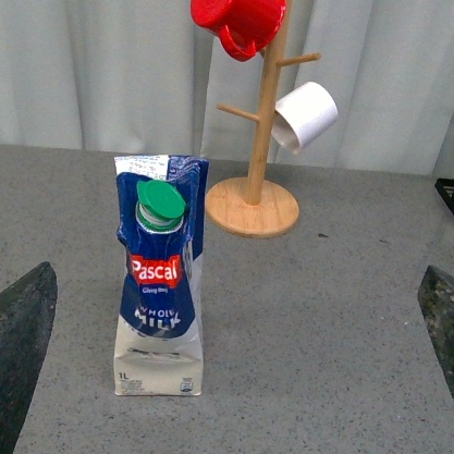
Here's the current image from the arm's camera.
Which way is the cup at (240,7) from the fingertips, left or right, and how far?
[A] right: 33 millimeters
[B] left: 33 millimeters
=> A
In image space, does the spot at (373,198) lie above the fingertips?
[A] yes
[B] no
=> A
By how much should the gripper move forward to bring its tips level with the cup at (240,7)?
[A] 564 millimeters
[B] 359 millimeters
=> B
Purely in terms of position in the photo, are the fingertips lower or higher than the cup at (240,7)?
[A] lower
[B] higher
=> A
